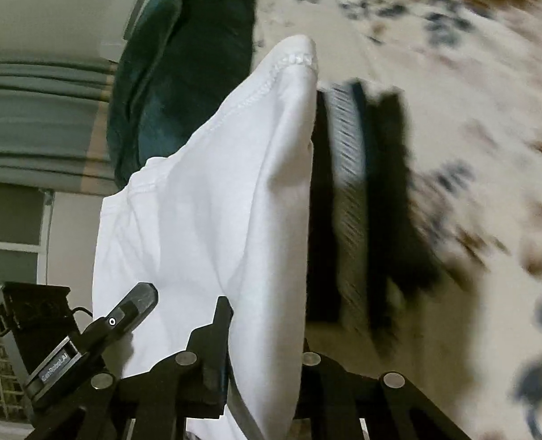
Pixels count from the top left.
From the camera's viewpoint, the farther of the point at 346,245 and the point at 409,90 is the point at 346,245.
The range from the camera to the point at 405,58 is 0.107 m.
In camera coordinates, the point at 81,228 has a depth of 1.448 m.
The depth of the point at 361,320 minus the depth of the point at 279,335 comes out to 0.052 m.
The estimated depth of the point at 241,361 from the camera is 0.074 m.
